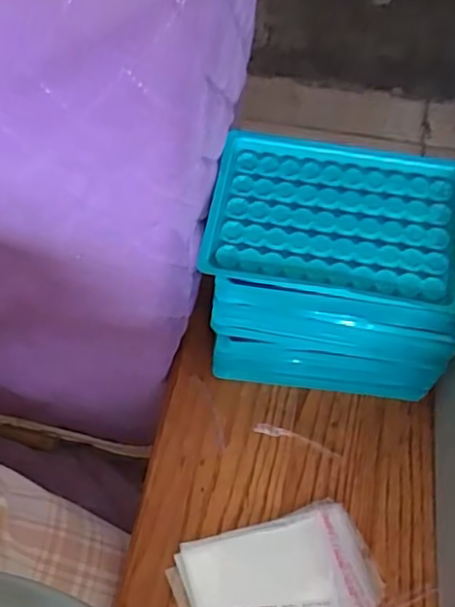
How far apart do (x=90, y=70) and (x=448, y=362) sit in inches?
9.07

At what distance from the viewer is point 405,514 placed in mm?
380

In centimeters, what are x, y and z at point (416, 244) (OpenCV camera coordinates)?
(9.3, -2.6, 35.6)

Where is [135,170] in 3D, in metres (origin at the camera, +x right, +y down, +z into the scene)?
(-0.043, -0.057, 0.306)

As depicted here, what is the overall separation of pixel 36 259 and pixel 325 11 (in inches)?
44.44

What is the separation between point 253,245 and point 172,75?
0.339 feet

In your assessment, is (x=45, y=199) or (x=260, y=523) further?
(x=260, y=523)

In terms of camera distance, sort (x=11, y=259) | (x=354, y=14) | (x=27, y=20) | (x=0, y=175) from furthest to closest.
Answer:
(x=354, y=14) > (x=11, y=259) > (x=0, y=175) > (x=27, y=20)

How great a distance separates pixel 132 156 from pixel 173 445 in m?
0.17

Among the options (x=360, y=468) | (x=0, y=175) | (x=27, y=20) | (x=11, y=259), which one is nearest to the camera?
(x=27, y=20)

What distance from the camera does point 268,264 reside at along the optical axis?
0.34m

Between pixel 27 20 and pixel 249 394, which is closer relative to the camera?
pixel 27 20

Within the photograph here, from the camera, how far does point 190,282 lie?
0.39 m

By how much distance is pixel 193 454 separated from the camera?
0.39 metres

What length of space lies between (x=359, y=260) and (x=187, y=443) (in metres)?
0.14

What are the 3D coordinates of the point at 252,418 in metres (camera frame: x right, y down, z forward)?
(0.015, 0.074, 0.409)

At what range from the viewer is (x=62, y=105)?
0.29m

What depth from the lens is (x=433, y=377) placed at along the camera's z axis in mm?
385

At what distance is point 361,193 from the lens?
1.213 feet

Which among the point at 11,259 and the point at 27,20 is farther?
the point at 11,259

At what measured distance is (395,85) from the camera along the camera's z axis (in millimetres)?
1280

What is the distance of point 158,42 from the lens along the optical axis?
0.27 metres

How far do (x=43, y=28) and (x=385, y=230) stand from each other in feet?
0.62
